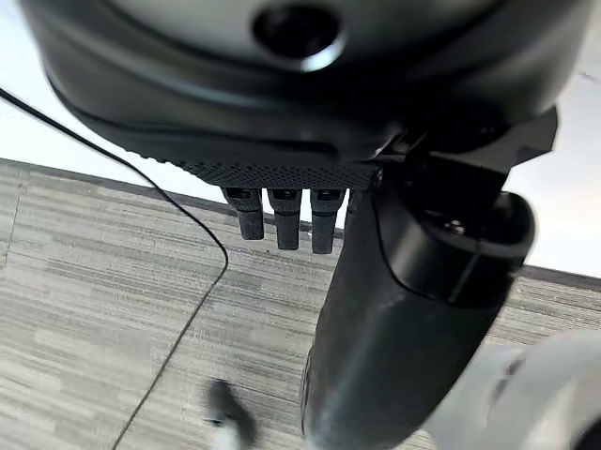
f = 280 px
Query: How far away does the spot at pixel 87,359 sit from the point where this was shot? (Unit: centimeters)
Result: 65 cm
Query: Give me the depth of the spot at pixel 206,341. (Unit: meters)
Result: 0.62 m
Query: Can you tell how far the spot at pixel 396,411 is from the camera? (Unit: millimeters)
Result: 63 mm
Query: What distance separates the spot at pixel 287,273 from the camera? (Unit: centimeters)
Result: 59 cm
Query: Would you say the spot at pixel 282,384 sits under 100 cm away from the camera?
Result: yes
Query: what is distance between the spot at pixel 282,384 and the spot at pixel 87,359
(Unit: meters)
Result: 0.46 m
